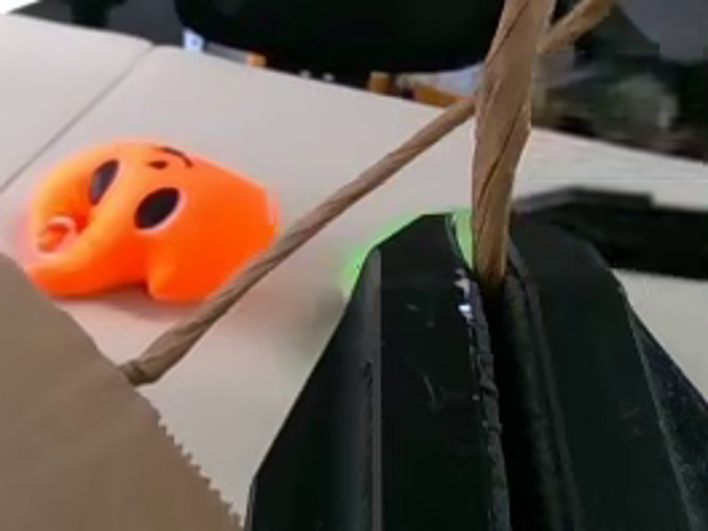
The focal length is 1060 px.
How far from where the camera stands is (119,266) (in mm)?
405

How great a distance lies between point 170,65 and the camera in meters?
0.660

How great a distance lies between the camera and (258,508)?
0.221 feet

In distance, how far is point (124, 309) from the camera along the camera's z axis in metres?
0.409

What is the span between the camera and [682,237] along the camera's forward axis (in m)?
0.332

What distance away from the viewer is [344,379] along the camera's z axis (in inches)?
2.86

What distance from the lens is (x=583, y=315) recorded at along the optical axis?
0.075 m

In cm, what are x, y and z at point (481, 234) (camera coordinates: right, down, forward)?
(1.0, -0.2, 8.2)

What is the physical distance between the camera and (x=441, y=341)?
7.3 cm

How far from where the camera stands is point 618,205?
34.0cm
